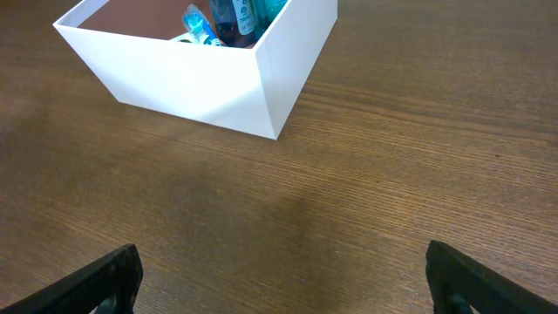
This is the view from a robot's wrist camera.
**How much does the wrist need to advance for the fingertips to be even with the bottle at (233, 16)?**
25.6 cm.

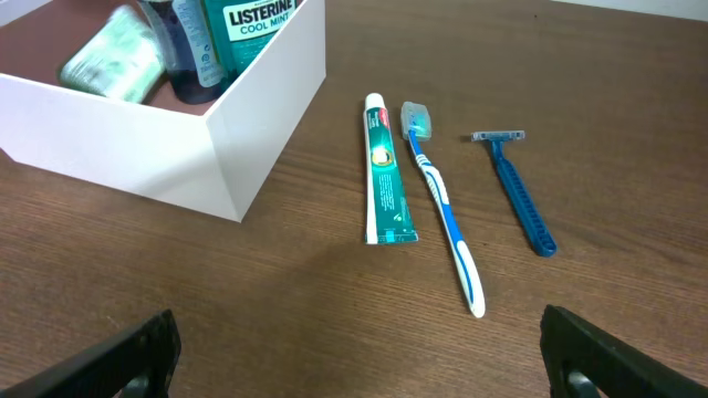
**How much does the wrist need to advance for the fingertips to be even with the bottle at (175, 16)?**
22.3 cm.

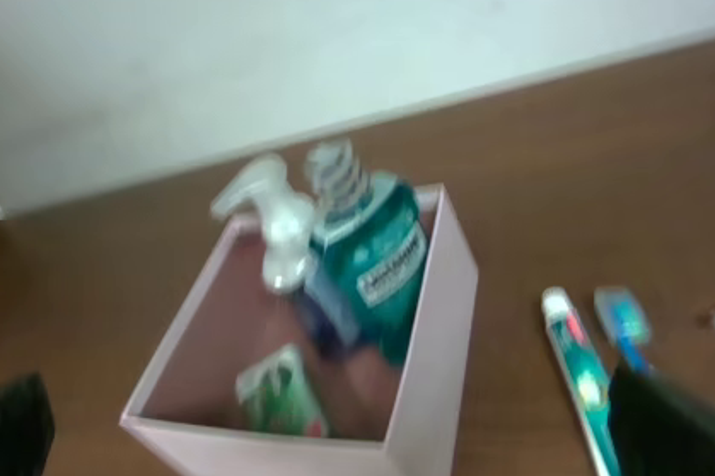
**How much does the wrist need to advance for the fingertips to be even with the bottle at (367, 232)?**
23.0 cm.

